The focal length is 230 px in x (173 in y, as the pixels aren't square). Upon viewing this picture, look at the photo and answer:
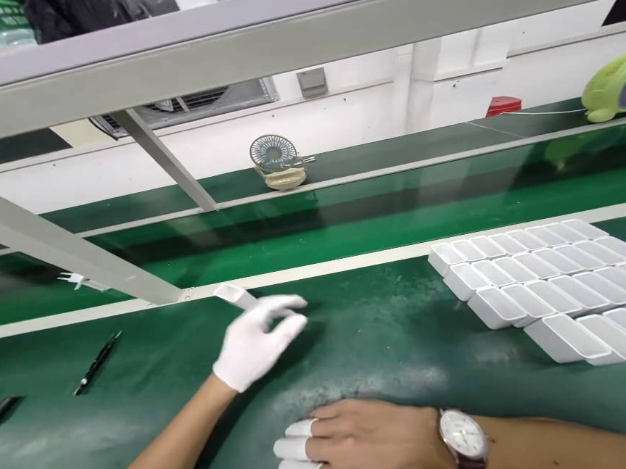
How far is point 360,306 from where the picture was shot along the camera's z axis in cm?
39.0

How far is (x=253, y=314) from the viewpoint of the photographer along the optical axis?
29.6 cm

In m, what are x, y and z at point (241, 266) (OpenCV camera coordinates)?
(-0.174, 0.103, 0.561)

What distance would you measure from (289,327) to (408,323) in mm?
194

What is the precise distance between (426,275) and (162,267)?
2.180 ft

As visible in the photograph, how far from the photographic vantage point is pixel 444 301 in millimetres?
368

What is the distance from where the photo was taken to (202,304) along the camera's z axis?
0.481 meters

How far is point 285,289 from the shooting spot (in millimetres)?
462

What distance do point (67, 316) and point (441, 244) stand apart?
0.820 metres

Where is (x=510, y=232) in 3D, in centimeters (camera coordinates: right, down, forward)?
(35.6, -0.5, 39.4)

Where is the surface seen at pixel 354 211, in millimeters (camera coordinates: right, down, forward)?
(277, -204, 1478)

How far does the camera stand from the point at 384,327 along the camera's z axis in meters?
0.352

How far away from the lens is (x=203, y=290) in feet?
1.662

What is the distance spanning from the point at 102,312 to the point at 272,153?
70.8 centimetres

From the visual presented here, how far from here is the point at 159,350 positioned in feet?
1.364

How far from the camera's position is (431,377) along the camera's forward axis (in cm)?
28.8
